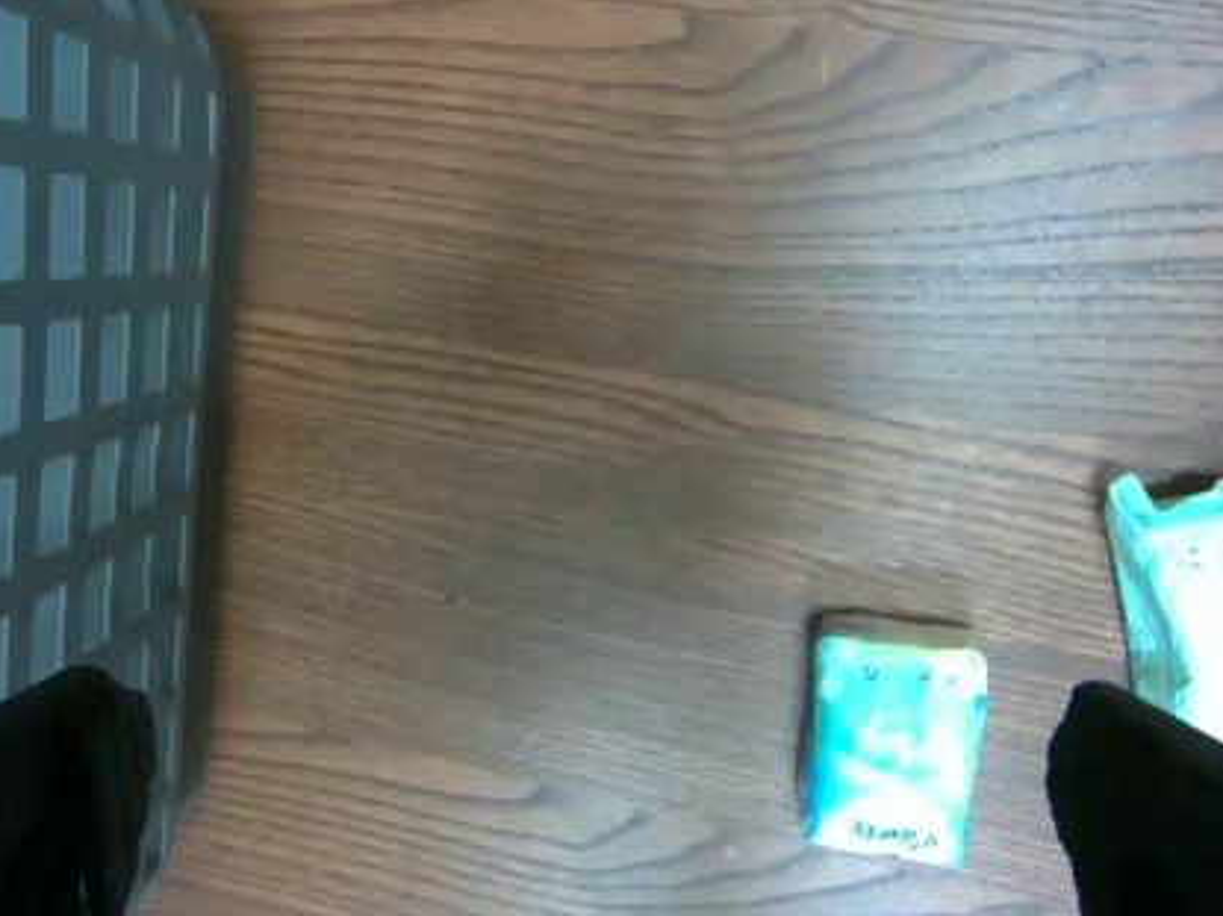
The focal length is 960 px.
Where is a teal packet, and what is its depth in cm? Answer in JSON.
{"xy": [897, 714], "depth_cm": 30.5}
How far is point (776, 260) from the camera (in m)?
0.322
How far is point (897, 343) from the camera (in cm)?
31.9
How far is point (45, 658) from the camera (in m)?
0.252
